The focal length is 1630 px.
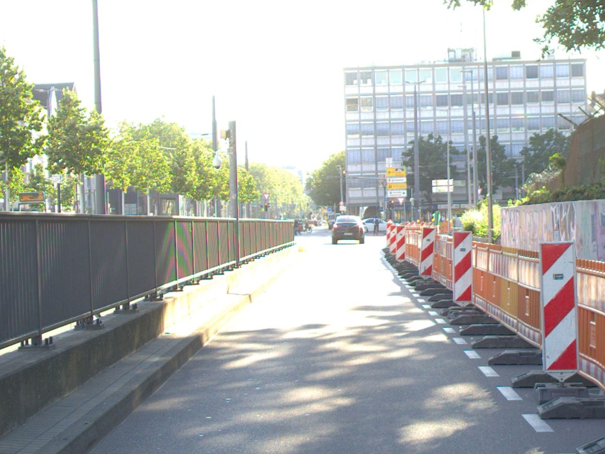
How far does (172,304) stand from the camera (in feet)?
61.2

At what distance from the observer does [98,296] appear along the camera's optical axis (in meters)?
14.5

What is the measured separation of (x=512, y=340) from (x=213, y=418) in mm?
6756

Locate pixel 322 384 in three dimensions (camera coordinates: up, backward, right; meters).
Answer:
(-1.41, -14.70, 0.18)

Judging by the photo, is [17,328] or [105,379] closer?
[17,328]

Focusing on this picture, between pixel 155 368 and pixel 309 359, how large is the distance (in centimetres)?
289

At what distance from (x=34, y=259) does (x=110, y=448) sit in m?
1.67

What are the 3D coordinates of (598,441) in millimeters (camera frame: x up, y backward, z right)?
(-1422, -10803, 1974)

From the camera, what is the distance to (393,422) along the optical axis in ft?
39.3

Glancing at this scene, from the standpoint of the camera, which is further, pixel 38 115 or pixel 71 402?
pixel 38 115

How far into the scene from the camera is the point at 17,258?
11.1 meters

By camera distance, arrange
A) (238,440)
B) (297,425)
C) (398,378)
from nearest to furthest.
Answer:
1. (238,440)
2. (297,425)
3. (398,378)

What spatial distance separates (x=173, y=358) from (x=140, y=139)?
48.6m

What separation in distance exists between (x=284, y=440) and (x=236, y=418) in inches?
49.5

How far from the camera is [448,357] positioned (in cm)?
1737

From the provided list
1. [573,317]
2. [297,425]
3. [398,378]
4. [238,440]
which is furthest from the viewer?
[398,378]

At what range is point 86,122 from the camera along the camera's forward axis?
53375 millimetres

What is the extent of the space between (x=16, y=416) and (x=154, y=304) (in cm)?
870

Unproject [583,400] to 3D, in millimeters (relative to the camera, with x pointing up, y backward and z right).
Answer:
(-1328, -12508, 2164)

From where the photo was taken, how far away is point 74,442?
1008 centimetres

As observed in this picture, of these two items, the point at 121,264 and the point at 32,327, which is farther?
the point at 121,264

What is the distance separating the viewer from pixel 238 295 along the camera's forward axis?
27612mm

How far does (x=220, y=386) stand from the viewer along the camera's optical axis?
14.6m
